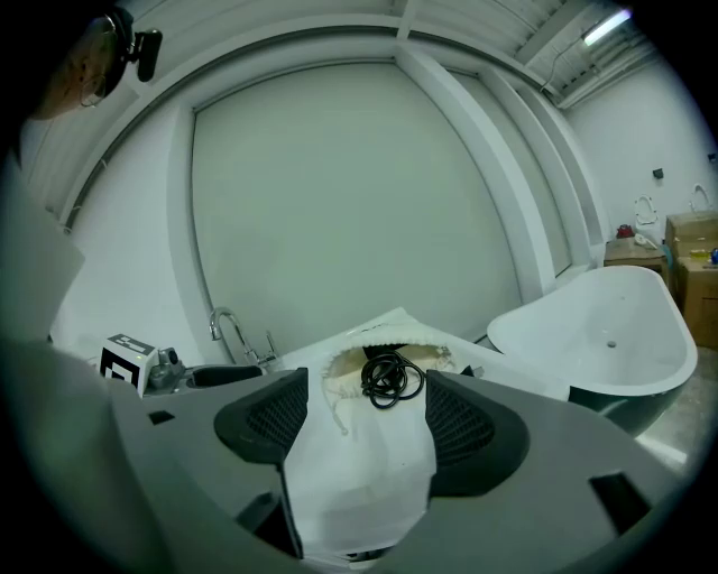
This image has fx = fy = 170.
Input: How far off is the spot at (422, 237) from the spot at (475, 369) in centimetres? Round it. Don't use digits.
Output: Sixty-two centimetres
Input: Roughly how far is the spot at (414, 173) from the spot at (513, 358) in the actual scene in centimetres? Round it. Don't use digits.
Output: Eighty-four centimetres
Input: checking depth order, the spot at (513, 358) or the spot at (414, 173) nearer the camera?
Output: The spot at (513, 358)
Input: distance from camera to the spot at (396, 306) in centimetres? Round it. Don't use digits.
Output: Seventy-one centimetres
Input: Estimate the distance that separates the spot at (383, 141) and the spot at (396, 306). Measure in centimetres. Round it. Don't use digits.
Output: Eighty-two centimetres
